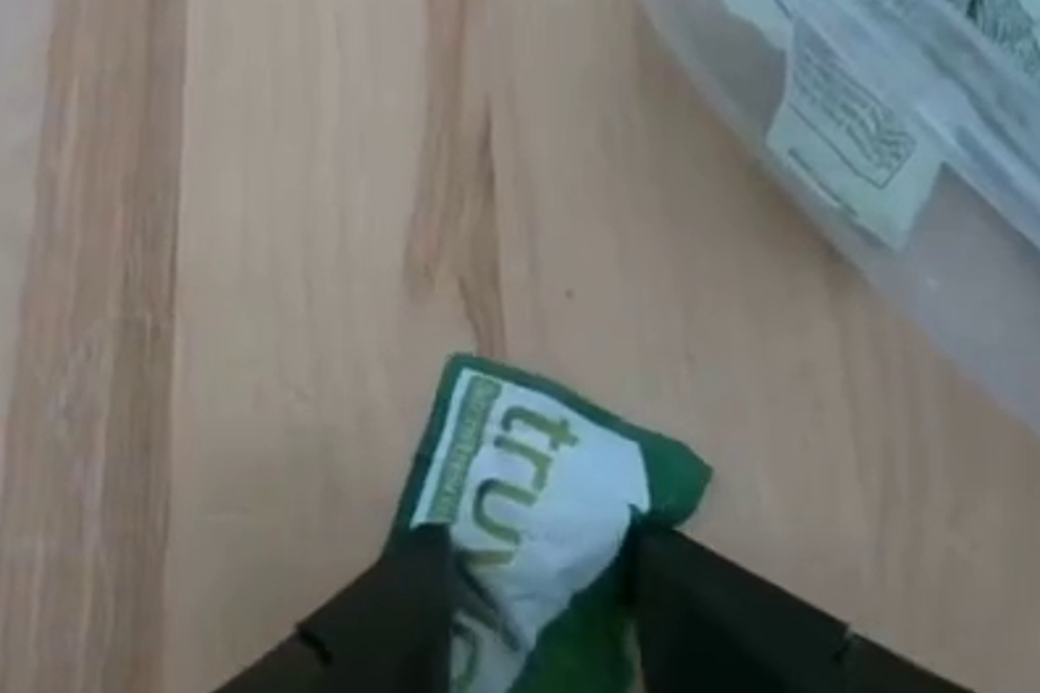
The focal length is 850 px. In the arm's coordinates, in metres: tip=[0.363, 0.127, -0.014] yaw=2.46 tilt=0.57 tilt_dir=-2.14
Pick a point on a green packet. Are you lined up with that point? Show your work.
Green packet: pixel (542, 476)
Going straight down, the gripper lands at: (538, 558)
Gap right in the picture: about 0.000 m
Gap up in the picture: about 0.011 m
Picture right, in the arm's axes = (cos(yaw), sin(yaw)) = (cos(2.46), sin(2.46)) = (-0.777, 0.630)
Picture up, in the arm's axes = (-sin(yaw), cos(yaw)) = (-0.630, -0.777)
Move = gap right * picture right + gap up * picture up = 0.000 * (-0.777, 0.630) + 0.011 * (-0.630, -0.777) = (-0.007, -0.009) m
Target = tip + move = (0.363, 0.127) + (-0.007, -0.009) = (0.356, 0.118) m
Distance to move = sqrt((-0.007)^2 + (-0.009)^2) = 0.011 m
Lined up (within 0.02 m)? 0.011 < 0.02, so yes
